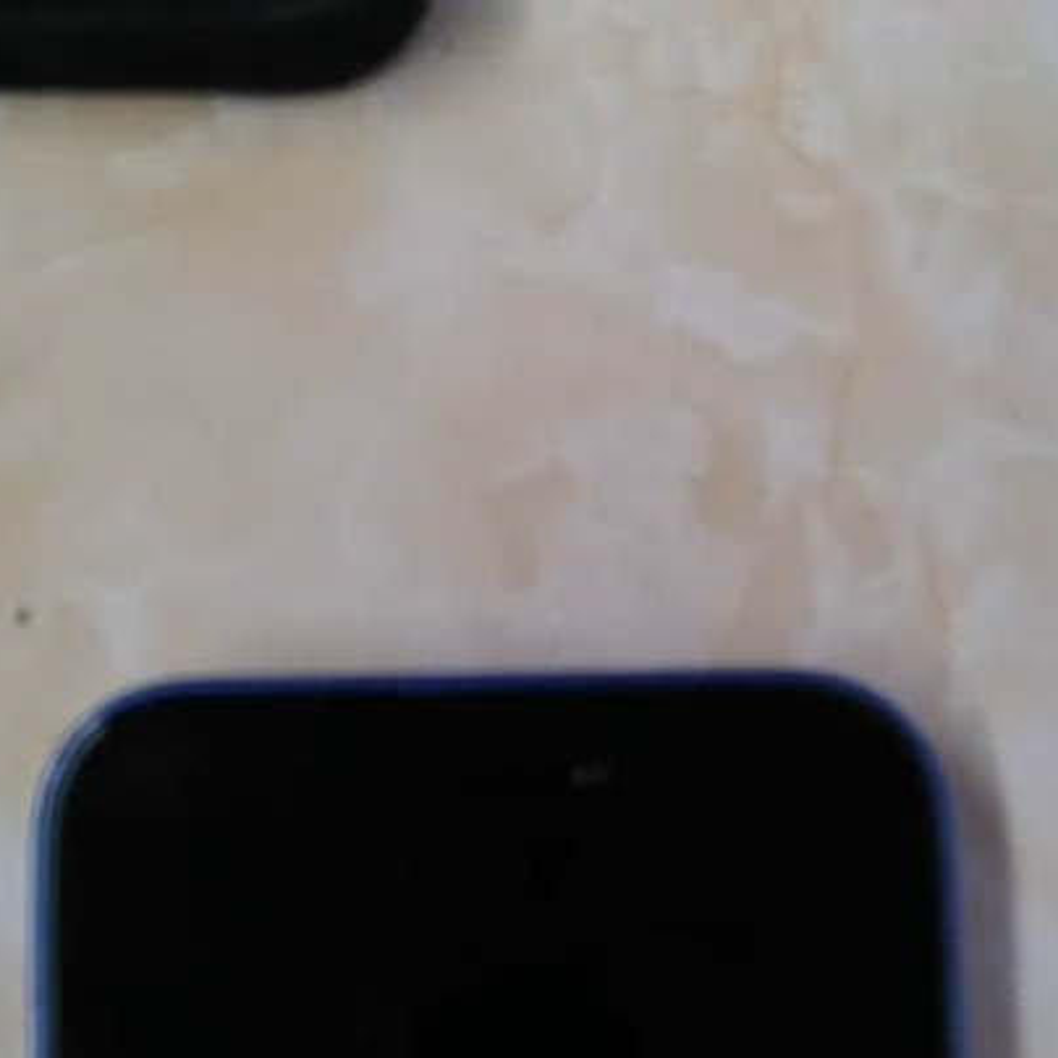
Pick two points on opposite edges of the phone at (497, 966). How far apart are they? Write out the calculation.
Real size ≈ 7.2 cm
Edge pixels: (35, 966), (951, 966)
Apparent size = 951 − 35 = 916 px
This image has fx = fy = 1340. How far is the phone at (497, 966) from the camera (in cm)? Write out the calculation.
Depth = focal length × real size / apparent size = 1340 × 7.2 / 916 = 10.5 cm
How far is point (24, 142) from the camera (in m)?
0.121
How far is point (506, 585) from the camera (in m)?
0.114
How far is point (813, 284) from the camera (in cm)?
12.2
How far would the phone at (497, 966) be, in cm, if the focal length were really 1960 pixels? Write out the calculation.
Depth = focal length × real size / apparent size = 1960 × 7.2 / 916 = 15.4 cm
